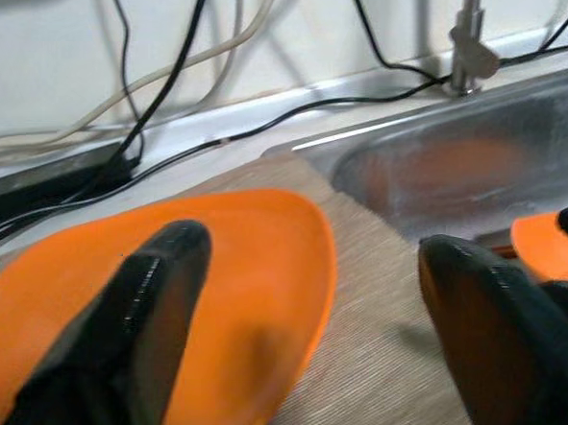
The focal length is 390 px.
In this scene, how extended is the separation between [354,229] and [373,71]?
298 millimetres

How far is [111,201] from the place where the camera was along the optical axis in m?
0.389

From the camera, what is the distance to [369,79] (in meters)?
0.492

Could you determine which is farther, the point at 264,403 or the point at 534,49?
the point at 534,49

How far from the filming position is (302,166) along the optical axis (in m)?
0.358

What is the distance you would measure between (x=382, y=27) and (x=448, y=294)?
466 millimetres

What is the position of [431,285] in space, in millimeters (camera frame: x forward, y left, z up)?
(95, -35, -18)

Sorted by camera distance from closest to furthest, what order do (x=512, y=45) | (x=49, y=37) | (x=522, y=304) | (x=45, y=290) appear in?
(x=522, y=304), (x=45, y=290), (x=49, y=37), (x=512, y=45)

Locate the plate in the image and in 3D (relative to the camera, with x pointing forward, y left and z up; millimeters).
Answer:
[258,239], at (274, 18, -19)

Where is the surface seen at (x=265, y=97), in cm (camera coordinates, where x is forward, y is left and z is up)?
(47.4, 2.2, 13.8)

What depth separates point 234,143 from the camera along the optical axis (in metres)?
0.454

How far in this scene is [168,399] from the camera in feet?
0.249

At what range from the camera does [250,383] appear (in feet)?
0.610

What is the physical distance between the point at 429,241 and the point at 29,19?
42.4 centimetres

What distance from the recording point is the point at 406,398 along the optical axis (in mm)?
171

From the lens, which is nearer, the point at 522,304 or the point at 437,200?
the point at 522,304

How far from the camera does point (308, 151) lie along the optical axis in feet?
1.343

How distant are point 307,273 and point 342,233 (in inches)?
1.96
